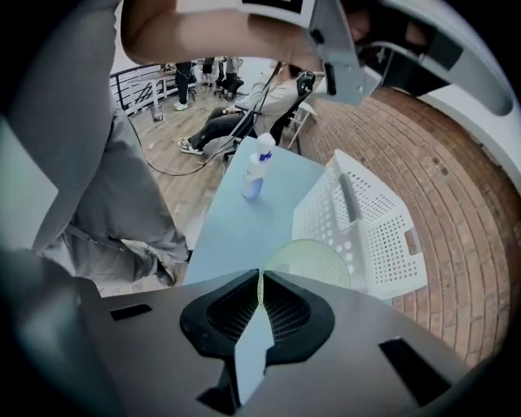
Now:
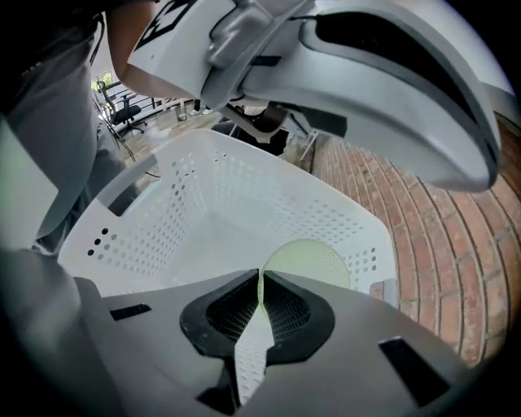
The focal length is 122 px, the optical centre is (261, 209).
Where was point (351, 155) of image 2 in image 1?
[345, 144]
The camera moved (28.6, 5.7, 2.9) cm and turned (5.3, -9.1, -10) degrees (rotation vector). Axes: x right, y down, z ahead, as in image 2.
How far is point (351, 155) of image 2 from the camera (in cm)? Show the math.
Match in image 1: (345, 144)
Lens distortion: too large to triangulate
Depth ≈ 80.2 cm
